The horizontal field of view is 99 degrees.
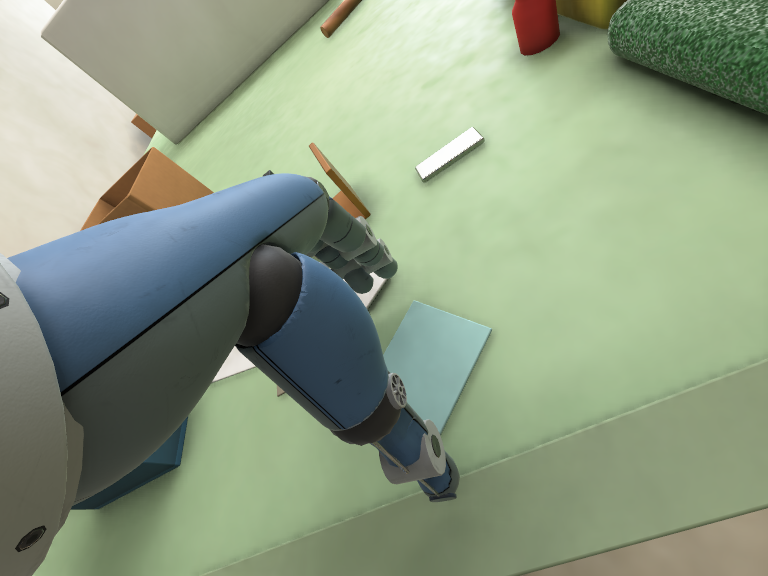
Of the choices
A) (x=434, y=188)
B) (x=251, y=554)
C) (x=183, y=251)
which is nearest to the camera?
(x=183, y=251)

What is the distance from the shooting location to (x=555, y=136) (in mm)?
350

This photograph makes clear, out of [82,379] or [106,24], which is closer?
[82,379]

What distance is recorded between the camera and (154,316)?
0.242 ft

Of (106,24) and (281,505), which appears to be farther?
(106,24)

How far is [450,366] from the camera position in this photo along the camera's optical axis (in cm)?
28.6

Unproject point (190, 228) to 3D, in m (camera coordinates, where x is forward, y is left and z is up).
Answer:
(0.095, 0.056, 0.017)

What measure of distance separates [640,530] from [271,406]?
0.34 m

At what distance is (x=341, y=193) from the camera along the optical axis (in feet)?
1.70

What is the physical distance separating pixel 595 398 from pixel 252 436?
347 millimetres

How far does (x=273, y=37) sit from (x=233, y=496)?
1563 millimetres

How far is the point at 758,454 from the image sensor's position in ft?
0.56

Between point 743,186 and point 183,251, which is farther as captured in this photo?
point 743,186

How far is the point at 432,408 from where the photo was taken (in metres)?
0.28

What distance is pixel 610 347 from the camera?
9.15 inches

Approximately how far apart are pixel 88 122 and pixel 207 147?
166.56 inches

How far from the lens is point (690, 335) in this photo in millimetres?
212

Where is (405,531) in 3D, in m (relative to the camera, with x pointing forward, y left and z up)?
(0.241, -0.016, -0.180)

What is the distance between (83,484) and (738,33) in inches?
17.26

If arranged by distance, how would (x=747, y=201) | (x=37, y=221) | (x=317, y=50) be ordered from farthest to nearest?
(x=37, y=221)
(x=317, y=50)
(x=747, y=201)

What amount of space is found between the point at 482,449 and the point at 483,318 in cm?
10.7

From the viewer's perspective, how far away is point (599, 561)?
2.397ft

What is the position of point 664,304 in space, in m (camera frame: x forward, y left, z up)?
(0.228, -0.196, -0.012)
